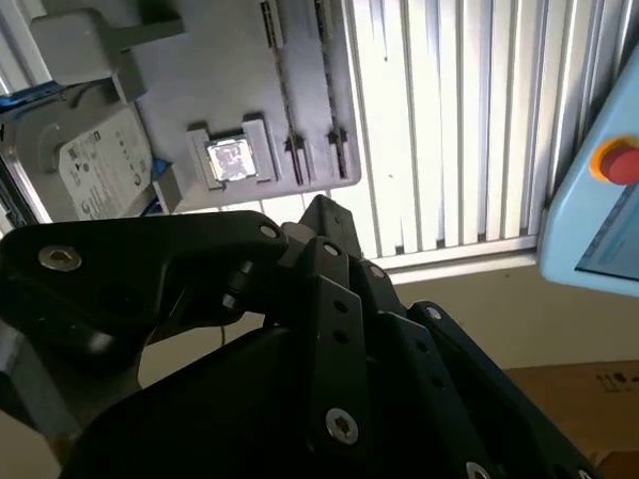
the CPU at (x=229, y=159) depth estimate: 34.6 cm
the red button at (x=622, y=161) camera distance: 31.7 cm
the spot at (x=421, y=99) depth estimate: 34.2 cm
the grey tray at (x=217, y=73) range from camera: 32.1 cm
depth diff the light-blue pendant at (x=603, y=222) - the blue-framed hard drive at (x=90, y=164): 10.3 cm
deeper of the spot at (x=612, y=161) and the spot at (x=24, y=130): the spot at (x=612, y=161)
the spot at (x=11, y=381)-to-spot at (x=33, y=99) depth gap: 15.4 cm
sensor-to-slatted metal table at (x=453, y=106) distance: 34.5 cm
